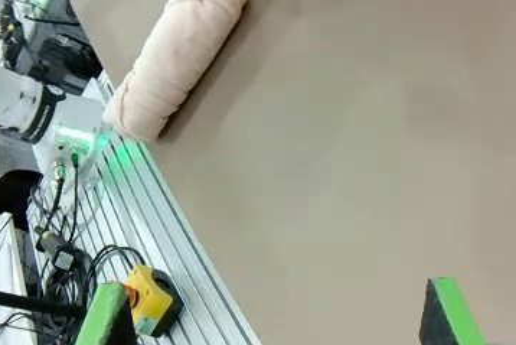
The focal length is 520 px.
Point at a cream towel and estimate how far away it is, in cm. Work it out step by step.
Location: (196, 20)
Endpoints: (147, 40), (202, 73)
Apparent size = √((202 − 147)² + (73 − 40)²) = 64 px
Actual size ≈ 7.2 cm
Depth = focal length × actual size / apparent size = 520 × 7.2 / 64 = 58.5 cm
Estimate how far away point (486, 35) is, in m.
0.360
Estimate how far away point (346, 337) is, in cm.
36.6
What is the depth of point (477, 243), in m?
0.322
